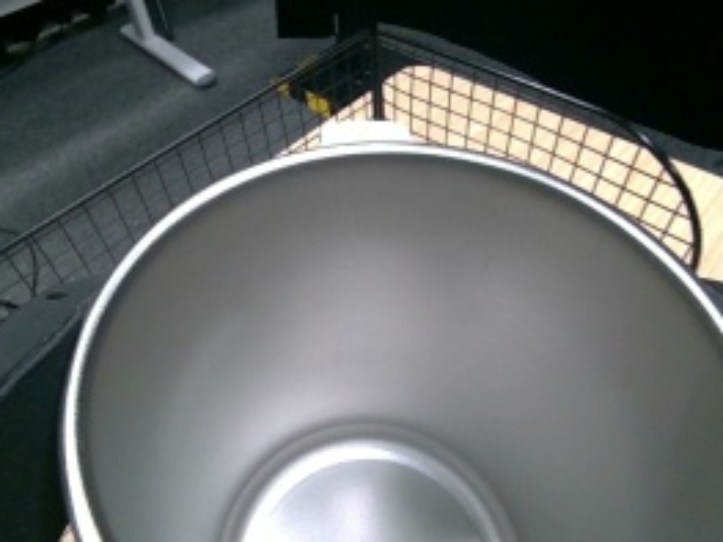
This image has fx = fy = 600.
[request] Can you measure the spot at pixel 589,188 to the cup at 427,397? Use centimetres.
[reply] 42.9 cm
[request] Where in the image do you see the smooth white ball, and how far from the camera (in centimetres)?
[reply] not found
